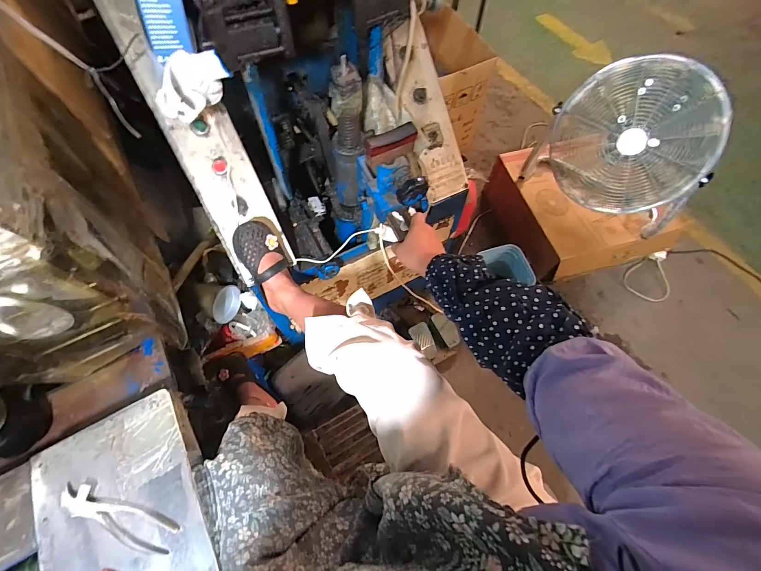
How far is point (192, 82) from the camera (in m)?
0.599
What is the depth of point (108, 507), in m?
0.523
